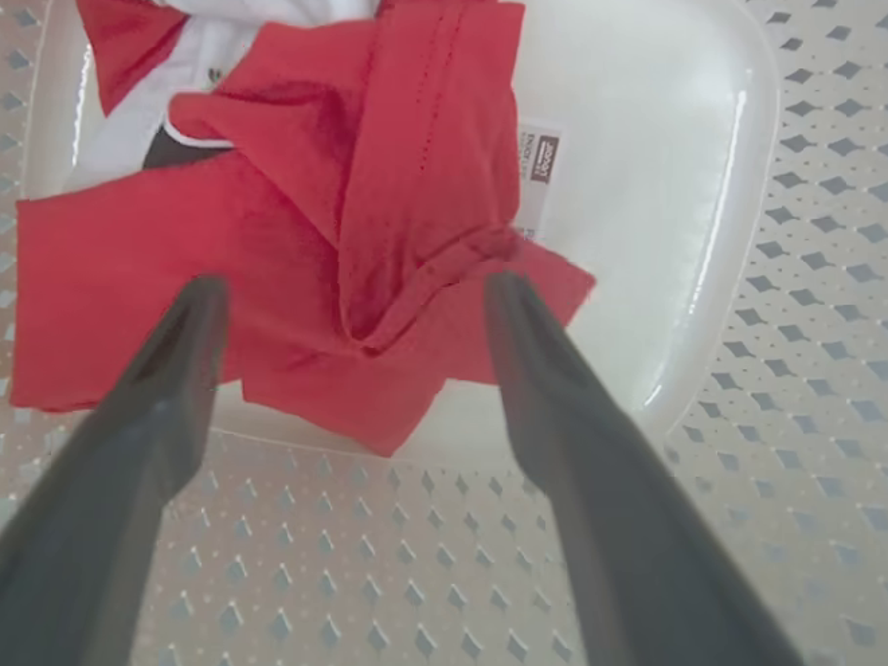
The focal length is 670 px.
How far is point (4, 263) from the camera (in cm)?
19.6
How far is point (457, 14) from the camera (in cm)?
18.7
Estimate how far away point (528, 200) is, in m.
0.249
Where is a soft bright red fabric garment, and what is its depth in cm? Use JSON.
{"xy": [347, 214], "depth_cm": 18.7}
